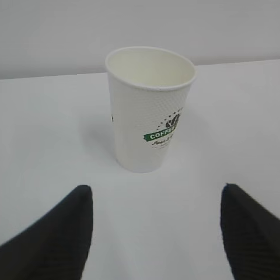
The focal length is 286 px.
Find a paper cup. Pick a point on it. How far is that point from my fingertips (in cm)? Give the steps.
Where the fingertips would meet: pixel (157, 206), depth ≈ 12.0 cm
Paper cup: pixel (150, 111), depth ≈ 25.6 cm
Forward = object depth − fingertip depth = 25.6 − 12.0 = 13.6 cm
Right of the fingertips ≈ -0.3 cm
Down from the fingertips ≈ -4.9 cm
Total distance = √(forward² + right² + down²) = √(13.6² + (-0.3)² + (-4.9)²) = 14.5 cm
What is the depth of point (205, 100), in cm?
46.0
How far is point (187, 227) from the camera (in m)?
0.267
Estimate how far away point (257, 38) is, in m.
0.594
